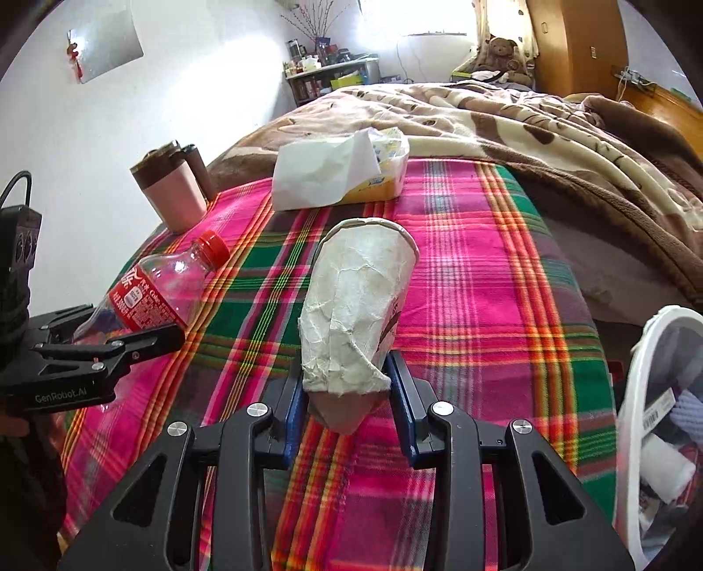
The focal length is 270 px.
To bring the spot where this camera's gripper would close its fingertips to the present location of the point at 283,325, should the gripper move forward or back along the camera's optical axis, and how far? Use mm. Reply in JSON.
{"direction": "forward", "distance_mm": 61}

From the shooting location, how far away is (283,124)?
70.8 centimetres

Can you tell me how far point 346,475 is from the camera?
0.116m

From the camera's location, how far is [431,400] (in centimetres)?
8.2

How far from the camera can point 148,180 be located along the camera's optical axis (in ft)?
0.919

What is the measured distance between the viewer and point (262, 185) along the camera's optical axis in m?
0.364

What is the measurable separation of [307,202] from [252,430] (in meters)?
0.224

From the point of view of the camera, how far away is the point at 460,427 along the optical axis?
0.066 metres

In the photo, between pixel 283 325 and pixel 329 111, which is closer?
pixel 283 325

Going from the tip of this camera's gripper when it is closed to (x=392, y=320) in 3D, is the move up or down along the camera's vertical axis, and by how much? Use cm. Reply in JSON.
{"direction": "up", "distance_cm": 2.5}

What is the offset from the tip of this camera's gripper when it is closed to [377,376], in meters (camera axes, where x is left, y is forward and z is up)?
(-0.010, -0.039, 0.007)

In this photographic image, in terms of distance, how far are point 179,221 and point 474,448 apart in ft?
1.388

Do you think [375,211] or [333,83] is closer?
[375,211]

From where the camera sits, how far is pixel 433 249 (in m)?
0.205

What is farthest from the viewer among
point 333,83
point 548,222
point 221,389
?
point 333,83

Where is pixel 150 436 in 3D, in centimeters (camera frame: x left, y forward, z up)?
(14.9, 14.6, -11.1)

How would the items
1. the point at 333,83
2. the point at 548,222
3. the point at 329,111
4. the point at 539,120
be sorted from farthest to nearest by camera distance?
the point at 333,83, the point at 329,111, the point at 539,120, the point at 548,222

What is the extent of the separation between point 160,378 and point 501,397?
0.811 ft

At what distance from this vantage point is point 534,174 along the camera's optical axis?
286 mm

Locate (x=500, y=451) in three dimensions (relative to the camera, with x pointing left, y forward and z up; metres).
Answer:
(-0.047, 0.061, -0.048)

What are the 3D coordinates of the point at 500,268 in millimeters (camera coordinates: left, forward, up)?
(-114, 175, 17)

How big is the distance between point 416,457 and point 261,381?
4.95 inches

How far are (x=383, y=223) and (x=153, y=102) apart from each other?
149.5 centimetres

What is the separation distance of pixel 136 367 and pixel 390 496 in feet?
0.785

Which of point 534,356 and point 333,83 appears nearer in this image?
point 534,356

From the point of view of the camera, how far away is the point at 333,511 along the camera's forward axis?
103 mm

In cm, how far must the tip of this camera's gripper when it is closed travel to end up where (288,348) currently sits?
6.2
